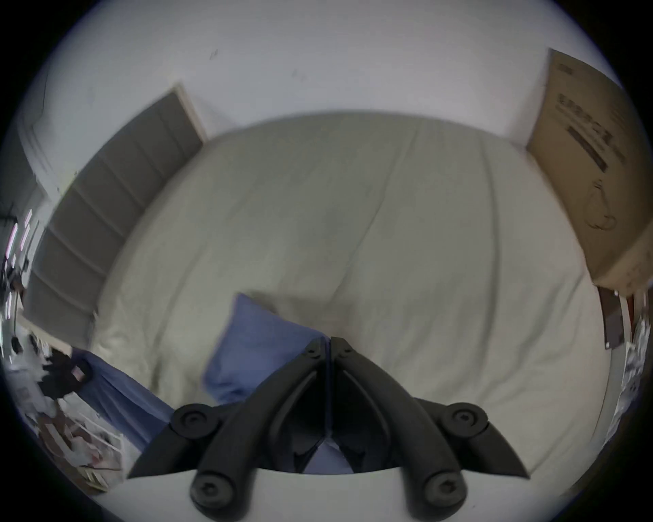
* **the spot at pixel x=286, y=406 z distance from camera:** 2.2 inches
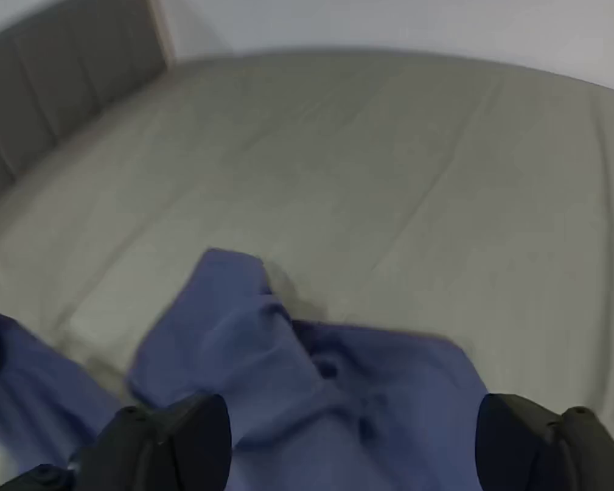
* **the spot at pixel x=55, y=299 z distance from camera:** 13.5 inches
